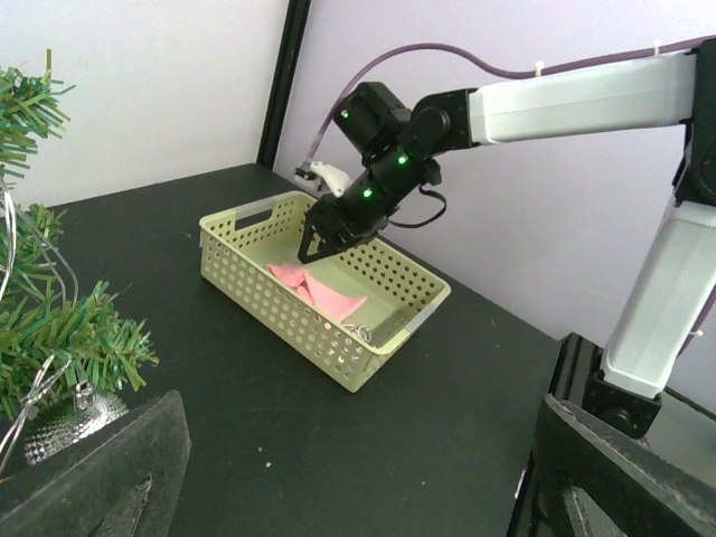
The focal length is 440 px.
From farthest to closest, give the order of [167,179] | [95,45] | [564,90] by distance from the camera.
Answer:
[167,179]
[95,45]
[564,90]

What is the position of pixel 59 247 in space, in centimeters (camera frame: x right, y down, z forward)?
(-38.5, -3.1, 55.7)

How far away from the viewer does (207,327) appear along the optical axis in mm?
530

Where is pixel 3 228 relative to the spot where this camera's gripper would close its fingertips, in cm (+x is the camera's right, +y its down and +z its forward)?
(-15.6, -5.2, 9.3)

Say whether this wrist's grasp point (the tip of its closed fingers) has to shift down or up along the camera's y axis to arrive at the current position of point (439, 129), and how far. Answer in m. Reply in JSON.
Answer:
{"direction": "up", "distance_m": 0.172}

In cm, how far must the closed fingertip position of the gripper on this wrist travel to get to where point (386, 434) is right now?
41.8

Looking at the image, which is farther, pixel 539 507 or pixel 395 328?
pixel 395 328

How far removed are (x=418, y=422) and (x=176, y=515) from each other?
0.271 metres

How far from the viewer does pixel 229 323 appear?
544 millimetres

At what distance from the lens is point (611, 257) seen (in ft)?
2.346

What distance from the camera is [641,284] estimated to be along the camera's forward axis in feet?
1.342

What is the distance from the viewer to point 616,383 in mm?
441

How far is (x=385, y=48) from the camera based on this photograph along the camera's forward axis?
78.8 centimetres

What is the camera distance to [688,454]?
2.042 feet

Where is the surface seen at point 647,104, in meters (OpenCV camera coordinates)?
(0.233, -0.136, 0.352)

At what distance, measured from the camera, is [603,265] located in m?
0.725

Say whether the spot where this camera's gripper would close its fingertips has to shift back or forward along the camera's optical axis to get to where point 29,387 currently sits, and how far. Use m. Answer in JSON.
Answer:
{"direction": "forward", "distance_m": 0.099}

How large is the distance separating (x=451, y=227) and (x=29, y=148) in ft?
2.381

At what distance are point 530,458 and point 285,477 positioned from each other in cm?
29.7

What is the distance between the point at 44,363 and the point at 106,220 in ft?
1.647

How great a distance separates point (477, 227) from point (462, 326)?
0.208 metres

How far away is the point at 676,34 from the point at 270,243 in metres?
0.639

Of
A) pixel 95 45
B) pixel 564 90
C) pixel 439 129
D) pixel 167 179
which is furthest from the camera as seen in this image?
pixel 167 179

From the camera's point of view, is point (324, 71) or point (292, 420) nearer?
point (292, 420)

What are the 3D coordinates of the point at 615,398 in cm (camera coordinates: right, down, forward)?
(26.1, 12.9, 44.3)

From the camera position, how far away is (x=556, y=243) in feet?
2.458
